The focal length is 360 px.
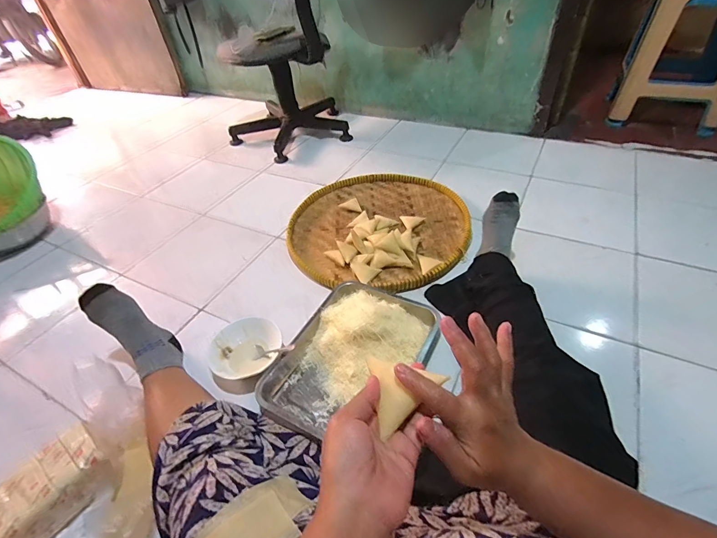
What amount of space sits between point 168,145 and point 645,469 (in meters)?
2.10

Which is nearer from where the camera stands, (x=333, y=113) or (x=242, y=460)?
(x=242, y=460)

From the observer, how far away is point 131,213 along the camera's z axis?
47.68 inches

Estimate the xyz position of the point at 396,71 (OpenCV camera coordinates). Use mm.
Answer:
(155, -812, 1498)

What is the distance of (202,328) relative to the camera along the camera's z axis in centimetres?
84.5

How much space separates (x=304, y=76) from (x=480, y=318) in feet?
5.65

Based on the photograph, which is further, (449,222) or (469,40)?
(469,40)

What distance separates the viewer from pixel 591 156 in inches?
49.73

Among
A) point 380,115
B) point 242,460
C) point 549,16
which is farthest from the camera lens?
point 380,115

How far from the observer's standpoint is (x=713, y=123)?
1326mm

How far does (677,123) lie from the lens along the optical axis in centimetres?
137.2

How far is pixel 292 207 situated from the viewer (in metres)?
1.18

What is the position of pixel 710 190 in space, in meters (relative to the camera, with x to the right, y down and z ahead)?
(1.061, -0.237, 1.077)

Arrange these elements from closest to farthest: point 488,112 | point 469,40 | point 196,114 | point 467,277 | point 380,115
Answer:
1. point 467,277
2. point 469,40
3. point 488,112
4. point 380,115
5. point 196,114

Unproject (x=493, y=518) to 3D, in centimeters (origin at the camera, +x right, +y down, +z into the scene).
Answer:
(15.6, 28.7, 41.5)

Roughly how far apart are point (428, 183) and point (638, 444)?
862mm

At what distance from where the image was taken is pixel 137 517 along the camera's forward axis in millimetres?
534

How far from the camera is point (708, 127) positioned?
134.1 cm

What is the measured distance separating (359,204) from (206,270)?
49.2 cm

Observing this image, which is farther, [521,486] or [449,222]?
[449,222]

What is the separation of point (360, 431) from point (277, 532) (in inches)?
10.44

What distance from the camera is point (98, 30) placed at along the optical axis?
1993mm

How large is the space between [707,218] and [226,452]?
1308mm
